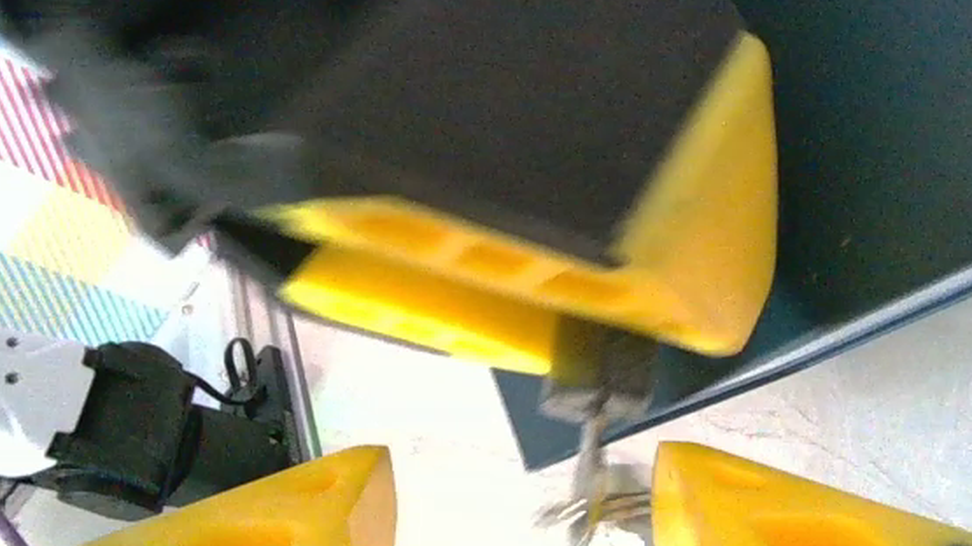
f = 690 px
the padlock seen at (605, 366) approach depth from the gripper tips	0.7 cm
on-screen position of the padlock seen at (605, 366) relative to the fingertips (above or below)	above
